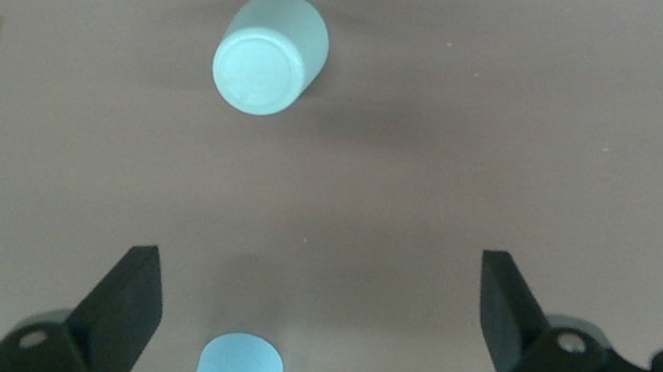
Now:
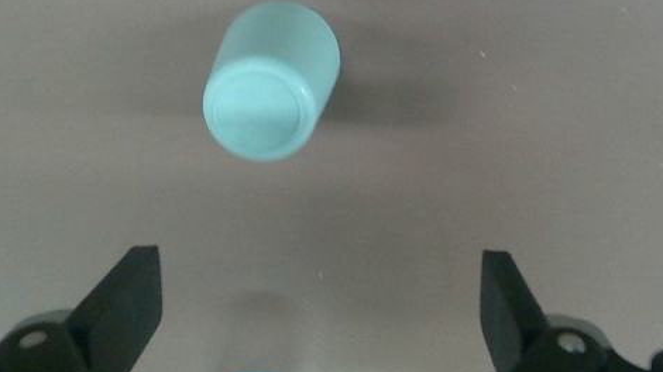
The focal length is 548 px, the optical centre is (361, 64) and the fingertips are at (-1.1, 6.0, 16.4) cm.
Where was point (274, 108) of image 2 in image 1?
[270, 70]
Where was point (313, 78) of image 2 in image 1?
[304, 49]
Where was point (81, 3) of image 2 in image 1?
out of view
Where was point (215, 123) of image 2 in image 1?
[221, 81]
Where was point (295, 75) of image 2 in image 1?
[290, 44]
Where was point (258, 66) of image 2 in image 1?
[260, 35]
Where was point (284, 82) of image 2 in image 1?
[280, 49]
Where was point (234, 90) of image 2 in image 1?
[239, 53]
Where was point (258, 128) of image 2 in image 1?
[256, 87]
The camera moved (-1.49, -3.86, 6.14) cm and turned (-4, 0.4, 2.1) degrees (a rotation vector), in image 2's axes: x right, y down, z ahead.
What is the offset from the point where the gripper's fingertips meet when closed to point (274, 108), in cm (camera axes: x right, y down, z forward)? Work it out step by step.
Same point in image 1: (270, 70)
Lens distortion: small
Without the rotation = (270, 70) rotated by (4, -0.4, -2.1) degrees = (266, 35)
Shift in y = 35 − 108 = -73 px
Pixels from centre = 35 − 64 = -29 px
Depth = (focal length × move down − pixels from centre × move ahead) ÷ shift = (548 × (-3.86) − (-29) × 6.14) ÷ (-73) = (-2115.28 − (-178.06)) ÷ (-73) = -1937.22 ÷ (-73) = 26.5 cm
Right of the camera = (x − centre x) × depth ÷ focal length = (274 − 361) × 26.5 ÷ 548 = -4.2 cm
Down from the camera = (y − centre y) × depth ÷ focal length = (108 − 64) × 26.5 ÷ 548 = 2.1 cm
Offset = (right, down, depth) − fingertips = (-4.2, 2.1, 26.5) − (-1.1, 6.0, 16.4) = (-3.1, -3.9, 10.1) cm
Would the fingertips close on that exact spot? no
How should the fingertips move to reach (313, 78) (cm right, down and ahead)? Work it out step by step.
Same point in image 1: (304, 49)
Lens distortion: small
Without the rotation = (304, 49) rotated by (4, -0.4, -2.1) degrees = (299, 13)
Shift in y = 13 − 78 = -65 px
Pixels from centre = 13 − 64 = -51 px
Depth = (focal length × move down − pixels from centre × move ahead) ÷ shift = (548 × (-3.86) − (-51) × 6.14) ÷ (-65) = (-2115.28 − (-313.14)) ÷ (-65) = -1802.14 ÷ (-65) = 27.7 cm
Right of the camera = (x − centre x) × depth ÷ focal length = (313 − 361) × 27.7 ÷ 548 = -2.4 cm
Down from the camera = (y − centre y) × depth ÷ focal length = (78 − 64) × 27.7 ÷ 548 = 0.7 cm
Offset = (right, down, depth) − fingertips = (-2.4, 0.7, 27.7) − (-1.1, 6.0, 16.4) = (-1.3, -5.3, 11.3) cm
Would the fingertips close on that exact spot? no
